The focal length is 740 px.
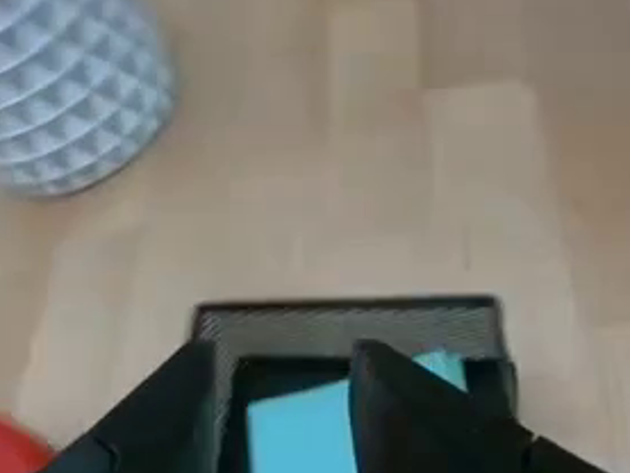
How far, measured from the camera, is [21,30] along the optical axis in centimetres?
30.5

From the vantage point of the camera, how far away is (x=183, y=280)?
0.331 m

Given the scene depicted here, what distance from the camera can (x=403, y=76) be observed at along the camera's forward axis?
1.222 feet

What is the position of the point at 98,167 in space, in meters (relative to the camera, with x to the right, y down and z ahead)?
(-0.113, -0.036, 0.373)

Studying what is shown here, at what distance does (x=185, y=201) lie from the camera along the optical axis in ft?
1.180

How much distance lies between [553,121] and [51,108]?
225 mm

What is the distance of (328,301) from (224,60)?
17.9 centimetres

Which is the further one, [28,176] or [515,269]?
[28,176]

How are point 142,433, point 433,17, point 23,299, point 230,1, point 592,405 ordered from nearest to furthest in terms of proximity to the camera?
point 142,433
point 592,405
point 23,299
point 433,17
point 230,1

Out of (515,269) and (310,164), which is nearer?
(515,269)

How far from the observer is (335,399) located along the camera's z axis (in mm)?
270

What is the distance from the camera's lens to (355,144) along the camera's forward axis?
1.162 ft

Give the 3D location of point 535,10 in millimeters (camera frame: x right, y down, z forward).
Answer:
(104, -108, 375)

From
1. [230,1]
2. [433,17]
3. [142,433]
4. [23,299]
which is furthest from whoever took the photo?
[230,1]

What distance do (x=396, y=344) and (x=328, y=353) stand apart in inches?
1.11

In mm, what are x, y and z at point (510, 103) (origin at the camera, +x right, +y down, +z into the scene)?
(85, -59, 345)

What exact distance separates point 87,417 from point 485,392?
0.162 m

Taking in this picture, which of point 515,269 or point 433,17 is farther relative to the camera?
point 433,17

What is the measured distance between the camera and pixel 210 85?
1.335 feet

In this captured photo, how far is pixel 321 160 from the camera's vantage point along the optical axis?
0.354 m

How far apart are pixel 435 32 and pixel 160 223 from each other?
16.8cm

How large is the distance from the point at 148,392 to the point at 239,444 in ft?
0.641

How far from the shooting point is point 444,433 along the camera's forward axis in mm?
77
